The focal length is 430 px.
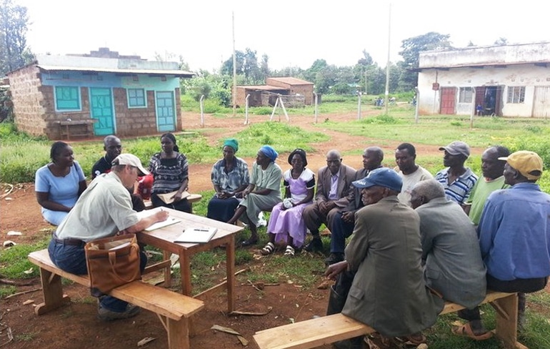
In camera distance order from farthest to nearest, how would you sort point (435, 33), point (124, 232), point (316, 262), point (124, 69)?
point (435, 33)
point (124, 69)
point (316, 262)
point (124, 232)

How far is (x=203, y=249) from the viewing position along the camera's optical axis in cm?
371

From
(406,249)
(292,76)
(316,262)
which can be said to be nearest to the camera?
(406,249)

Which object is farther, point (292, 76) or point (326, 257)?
point (292, 76)

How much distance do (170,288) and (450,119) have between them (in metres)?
24.1

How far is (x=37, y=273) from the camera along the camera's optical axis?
498 cm

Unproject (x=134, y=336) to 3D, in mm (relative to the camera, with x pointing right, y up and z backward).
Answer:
(-1220, -1406, -3738)

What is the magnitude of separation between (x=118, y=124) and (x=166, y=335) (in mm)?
16685

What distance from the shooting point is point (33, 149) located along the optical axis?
11344 mm

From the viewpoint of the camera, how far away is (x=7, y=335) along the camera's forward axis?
378cm

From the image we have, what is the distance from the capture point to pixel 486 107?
89.2 feet

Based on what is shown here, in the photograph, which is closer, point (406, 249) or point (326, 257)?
point (406, 249)

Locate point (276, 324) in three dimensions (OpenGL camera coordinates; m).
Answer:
(0.01, -1.38, -3.96)

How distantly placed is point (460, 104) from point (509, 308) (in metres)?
27.0

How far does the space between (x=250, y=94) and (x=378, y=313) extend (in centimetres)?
3433

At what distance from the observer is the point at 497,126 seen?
2008 cm

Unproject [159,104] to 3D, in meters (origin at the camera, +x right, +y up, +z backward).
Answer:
(-5.42, 3.30, -20.20)

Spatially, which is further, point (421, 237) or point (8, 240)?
point (8, 240)

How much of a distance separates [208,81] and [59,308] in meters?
36.7

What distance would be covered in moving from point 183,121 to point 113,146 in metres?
20.4

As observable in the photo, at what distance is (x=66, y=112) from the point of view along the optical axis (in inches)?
685

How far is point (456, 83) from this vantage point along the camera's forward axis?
27875 mm

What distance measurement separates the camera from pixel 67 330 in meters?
3.83
